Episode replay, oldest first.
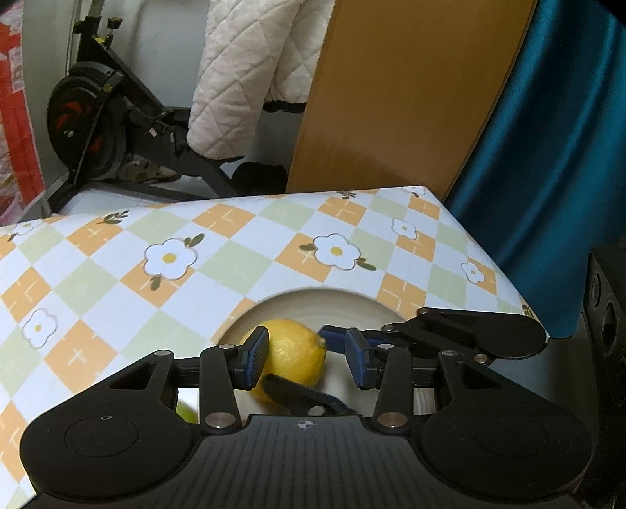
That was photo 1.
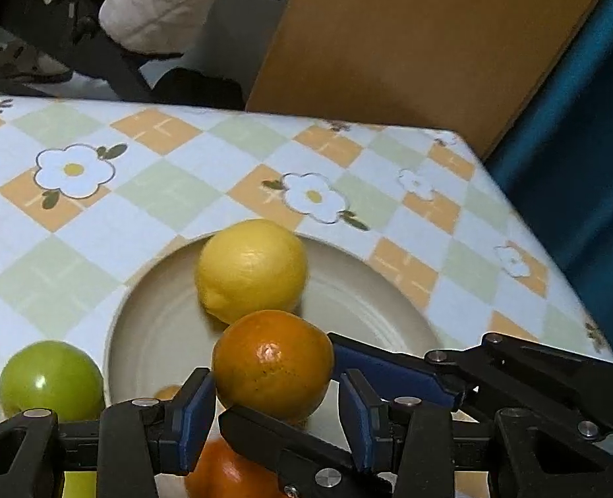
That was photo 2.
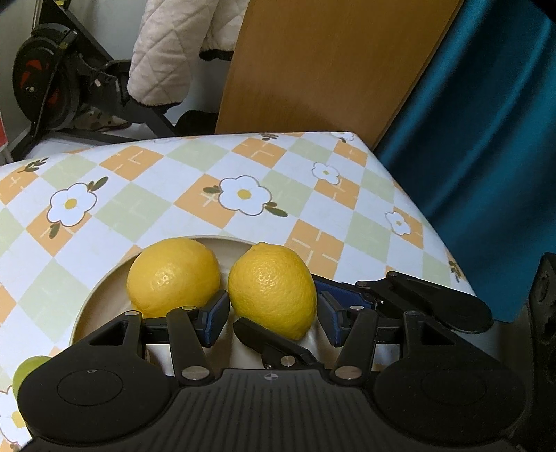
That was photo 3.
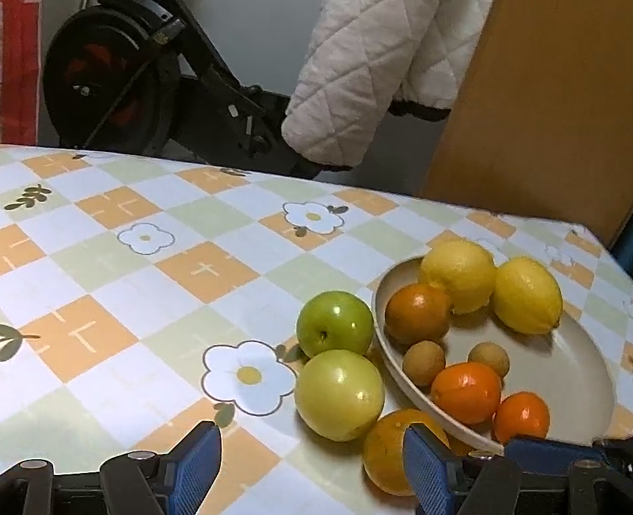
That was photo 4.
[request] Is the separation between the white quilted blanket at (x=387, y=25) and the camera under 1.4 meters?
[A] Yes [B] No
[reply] A
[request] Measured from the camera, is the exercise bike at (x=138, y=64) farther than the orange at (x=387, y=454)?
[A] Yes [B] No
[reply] A
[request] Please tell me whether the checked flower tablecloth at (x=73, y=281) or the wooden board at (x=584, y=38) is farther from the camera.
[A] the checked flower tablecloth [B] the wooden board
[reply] B
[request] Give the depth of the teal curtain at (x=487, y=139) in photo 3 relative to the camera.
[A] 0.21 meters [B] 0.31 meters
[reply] B
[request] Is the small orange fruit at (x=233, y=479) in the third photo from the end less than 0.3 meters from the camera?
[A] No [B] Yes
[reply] B
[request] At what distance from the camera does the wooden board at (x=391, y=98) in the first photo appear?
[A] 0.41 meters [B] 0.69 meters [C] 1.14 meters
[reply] A
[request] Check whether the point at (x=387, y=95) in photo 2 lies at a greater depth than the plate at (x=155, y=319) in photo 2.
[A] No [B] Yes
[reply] B
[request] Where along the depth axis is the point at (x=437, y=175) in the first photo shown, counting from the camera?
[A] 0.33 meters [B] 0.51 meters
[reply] B
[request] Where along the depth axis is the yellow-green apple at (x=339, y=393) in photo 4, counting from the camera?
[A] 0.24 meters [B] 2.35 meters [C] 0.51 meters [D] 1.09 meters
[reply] A
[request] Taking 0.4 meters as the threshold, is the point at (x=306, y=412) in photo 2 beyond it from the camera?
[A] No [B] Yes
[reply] A
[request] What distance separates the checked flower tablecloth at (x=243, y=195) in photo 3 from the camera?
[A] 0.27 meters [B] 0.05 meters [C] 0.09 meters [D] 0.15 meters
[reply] A
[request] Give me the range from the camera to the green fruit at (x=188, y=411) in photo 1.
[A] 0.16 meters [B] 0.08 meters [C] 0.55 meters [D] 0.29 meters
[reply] A
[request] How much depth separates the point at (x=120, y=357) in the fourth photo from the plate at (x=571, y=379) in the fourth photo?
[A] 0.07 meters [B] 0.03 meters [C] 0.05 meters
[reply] A
